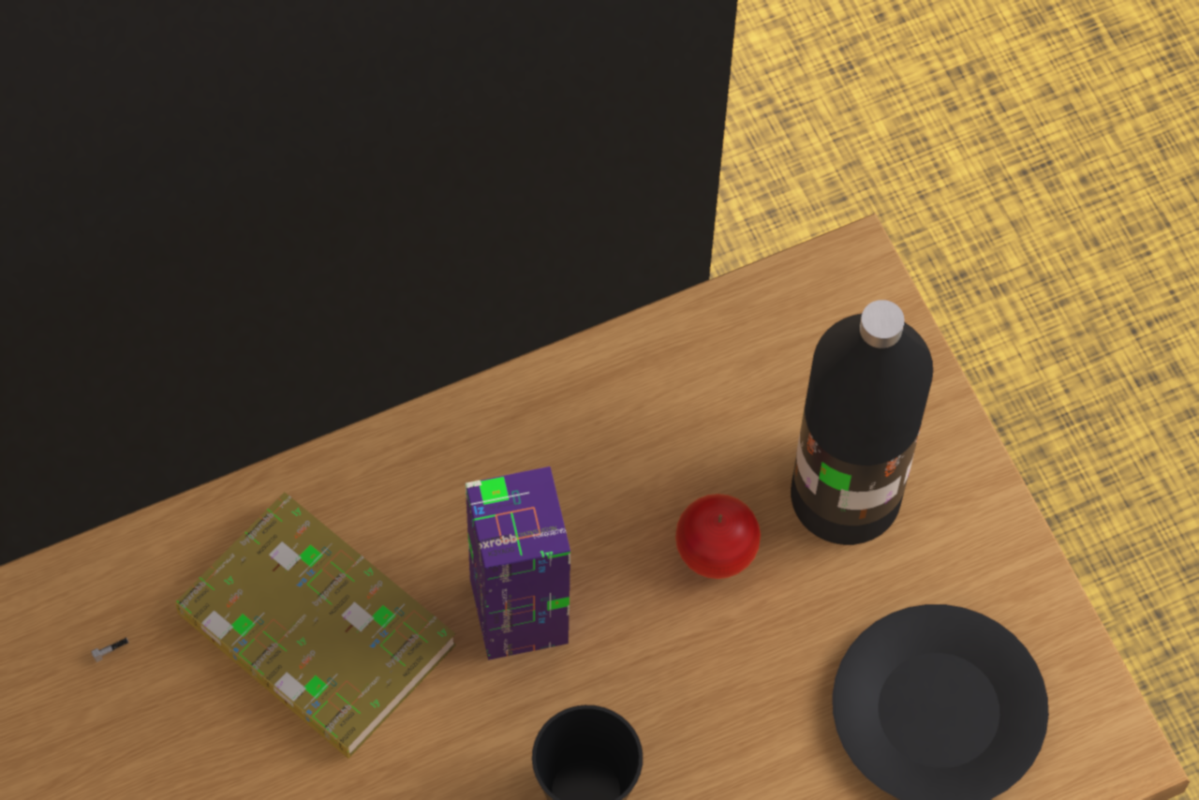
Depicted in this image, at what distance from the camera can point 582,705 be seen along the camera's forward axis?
248.3cm

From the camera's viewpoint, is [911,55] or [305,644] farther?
[911,55]

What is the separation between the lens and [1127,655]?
331.9 cm

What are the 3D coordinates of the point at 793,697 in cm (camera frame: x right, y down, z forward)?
(14.9, 22.8, 257.6)

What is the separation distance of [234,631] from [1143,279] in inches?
50.86

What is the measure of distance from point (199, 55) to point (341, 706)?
0.52 meters

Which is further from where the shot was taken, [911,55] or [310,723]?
[911,55]

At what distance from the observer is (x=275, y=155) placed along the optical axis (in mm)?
2816

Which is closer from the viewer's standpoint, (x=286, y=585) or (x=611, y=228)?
(x=286, y=585)

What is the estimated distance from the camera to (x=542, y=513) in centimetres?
243.2

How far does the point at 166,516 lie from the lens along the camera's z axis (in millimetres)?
2630

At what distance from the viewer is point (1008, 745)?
2.55 metres

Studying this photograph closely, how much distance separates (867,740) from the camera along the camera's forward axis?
255.1 cm

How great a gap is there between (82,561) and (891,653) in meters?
0.63

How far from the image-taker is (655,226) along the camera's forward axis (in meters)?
3.26

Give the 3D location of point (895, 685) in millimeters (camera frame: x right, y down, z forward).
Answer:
(227, 219, 2577)

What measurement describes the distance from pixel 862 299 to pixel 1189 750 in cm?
78.9

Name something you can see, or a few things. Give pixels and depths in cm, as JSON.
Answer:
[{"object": "box", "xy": [519, 562], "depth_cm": 241.7}, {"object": "bolt", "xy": [108, 649], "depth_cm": 257.5}]
